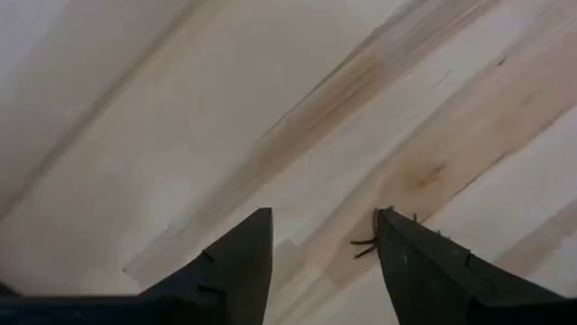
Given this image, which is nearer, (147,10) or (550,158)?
(147,10)

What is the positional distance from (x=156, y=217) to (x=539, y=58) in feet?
0.596

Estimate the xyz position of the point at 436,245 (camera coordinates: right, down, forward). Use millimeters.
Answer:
(34, 19, 78)

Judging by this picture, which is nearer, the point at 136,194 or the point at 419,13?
the point at 419,13

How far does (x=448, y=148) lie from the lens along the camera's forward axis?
156 millimetres

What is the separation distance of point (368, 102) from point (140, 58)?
93 mm

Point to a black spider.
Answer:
(370,243)

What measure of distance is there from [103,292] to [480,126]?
0.197 metres

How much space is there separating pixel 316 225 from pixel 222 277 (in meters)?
0.106

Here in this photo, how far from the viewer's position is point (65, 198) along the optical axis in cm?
15.4

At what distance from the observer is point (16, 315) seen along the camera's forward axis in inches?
1.38

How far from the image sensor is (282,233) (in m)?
0.167

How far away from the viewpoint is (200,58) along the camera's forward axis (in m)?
0.137

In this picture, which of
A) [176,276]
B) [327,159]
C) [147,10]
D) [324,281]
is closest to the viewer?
[176,276]

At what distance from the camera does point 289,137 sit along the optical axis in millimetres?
150

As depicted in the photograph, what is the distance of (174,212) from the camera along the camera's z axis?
0.159 m

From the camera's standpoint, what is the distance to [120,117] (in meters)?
0.143

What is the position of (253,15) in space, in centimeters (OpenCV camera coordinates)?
(-1.3, -5.6, 13.2)
